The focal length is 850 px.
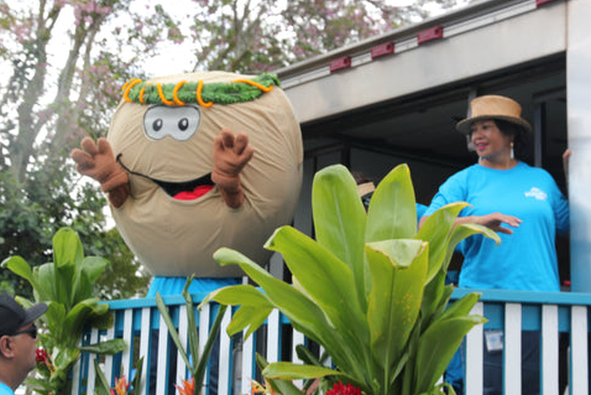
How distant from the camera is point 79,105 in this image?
11812 millimetres

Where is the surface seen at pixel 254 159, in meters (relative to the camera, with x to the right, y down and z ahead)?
(-0.24, -0.22, 4.88)

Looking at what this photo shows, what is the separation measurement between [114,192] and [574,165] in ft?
8.45

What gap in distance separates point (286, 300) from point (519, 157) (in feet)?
8.19

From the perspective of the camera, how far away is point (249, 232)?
4913 mm

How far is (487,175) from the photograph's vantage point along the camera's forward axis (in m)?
4.23

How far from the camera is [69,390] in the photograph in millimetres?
4811

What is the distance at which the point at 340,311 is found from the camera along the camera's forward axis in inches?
110

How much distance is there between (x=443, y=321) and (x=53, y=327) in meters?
2.72

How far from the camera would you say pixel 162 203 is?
490cm

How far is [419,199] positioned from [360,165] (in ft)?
1.79

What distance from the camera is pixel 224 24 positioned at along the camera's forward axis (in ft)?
43.1

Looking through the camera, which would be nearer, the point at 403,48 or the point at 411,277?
the point at 411,277

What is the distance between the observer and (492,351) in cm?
355

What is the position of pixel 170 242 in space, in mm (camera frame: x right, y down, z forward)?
(-722, 256, 4902)

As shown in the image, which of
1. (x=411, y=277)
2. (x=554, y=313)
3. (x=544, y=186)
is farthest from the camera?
(x=544, y=186)

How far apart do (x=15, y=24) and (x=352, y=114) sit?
7.40m

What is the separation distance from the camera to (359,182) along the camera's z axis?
17.7ft

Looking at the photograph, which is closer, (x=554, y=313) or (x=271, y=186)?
(x=554, y=313)

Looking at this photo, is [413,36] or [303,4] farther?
[303,4]

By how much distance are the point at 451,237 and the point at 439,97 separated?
2185 millimetres

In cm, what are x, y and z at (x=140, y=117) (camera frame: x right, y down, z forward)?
(-92, -48, 503)

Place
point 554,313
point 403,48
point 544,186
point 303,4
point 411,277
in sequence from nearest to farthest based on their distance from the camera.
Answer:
1. point 411,277
2. point 554,313
3. point 544,186
4. point 403,48
5. point 303,4
